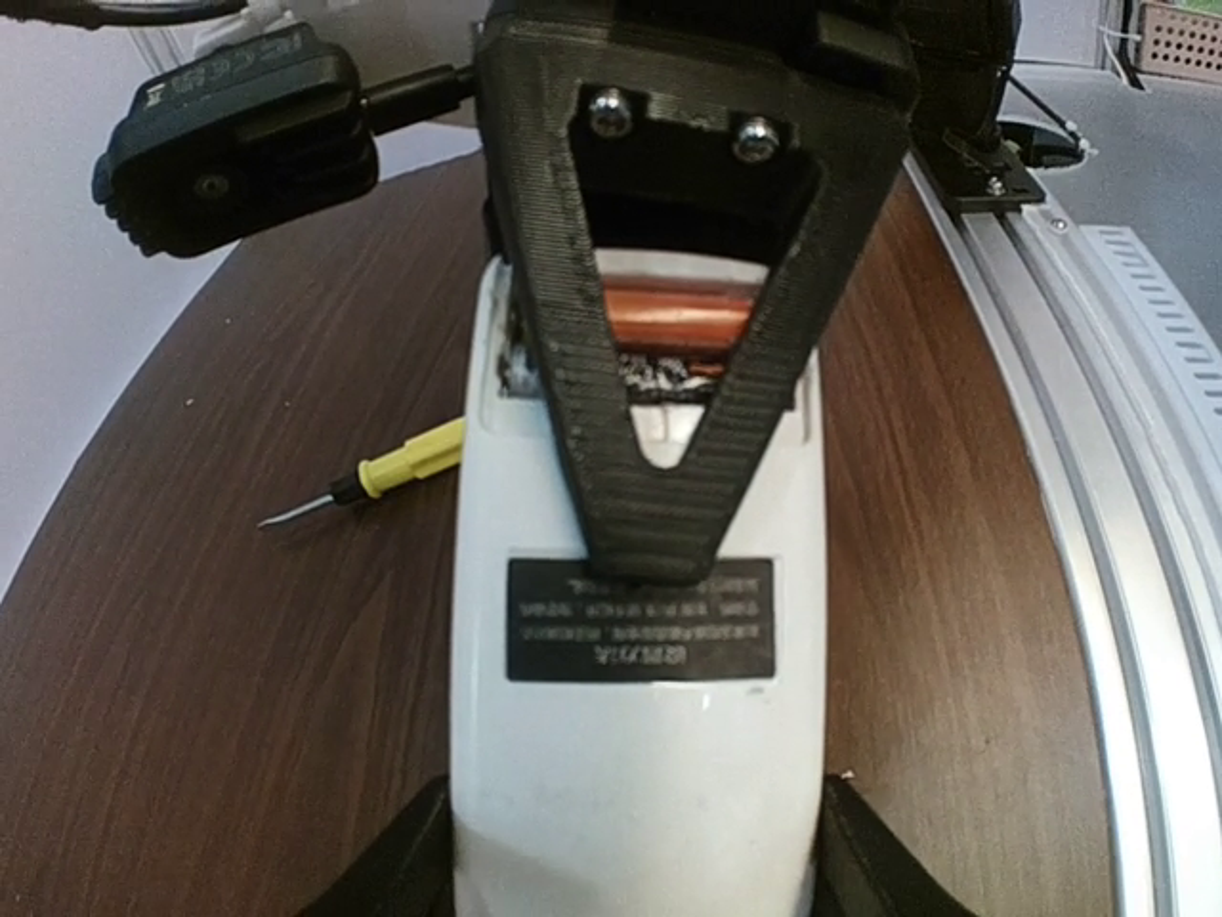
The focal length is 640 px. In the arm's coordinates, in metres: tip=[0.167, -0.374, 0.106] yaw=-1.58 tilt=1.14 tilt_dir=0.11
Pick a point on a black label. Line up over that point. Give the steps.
Black label: at (579, 629)
Spot straight below the gripper: (633, 810)
Error right in the picture ≈ 0.000 m
Error up in the picture ≈ 0.019 m
Picture right, in the arm's axes = (cos(yaw), sin(yaw)) = (cos(-1.58), sin(-1.58)) = (-0.009, -1.000)
Picture up, in the arm's axes = (-sin(yaw), cos(yaw)) = (1.000, -0.009)
Move = error right · picture right + error up · picture up = 0.000 · (-0.009, -1.000) + 0.019 · (1.000, -0.009) = (0.019, 0.000) m
Target = tip + move = (0.167, -0.374) + (0.019, 0.000) = (0.186, -0.374) m
Distance to move = √(0.019² + 0.000²) = 0.019 m
Lined up before the move (within 0.02 m)? 0.019 < 0.02, so yes
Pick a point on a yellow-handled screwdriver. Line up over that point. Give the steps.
Yellow-handled screwdriver: at (430, 453)
Spot straight below the gripper: (633, 810)
Error right in the picture ≈ -0.117 m
Error up in the picture ≈ 0.173 m
Picture right, in the arm's axes = (cos(yaw), sin(yaw)) = (cos(-1.58), sin(-1.58)) = (-0.009, -1.000)
Picture up, in the arm's axes = (-sin(yaw), cos(yaw)) = (1.000, -0.009)
Move = error right · picture right + error up · picture up = -0.117 · (-0.009, -1.000) + 0.173 · (1.000, -0.009) = (0.174, 0.115) m
Target = tip + move = (0.167, -0.374) + (0.174, 0.115) = (0.341, -0.259) m
Distance to move = √(0.174² + 0.115²) = 0.209 m
Lined up before the move (within 0.02 m)? 0.209 ≥ 0.02, so no
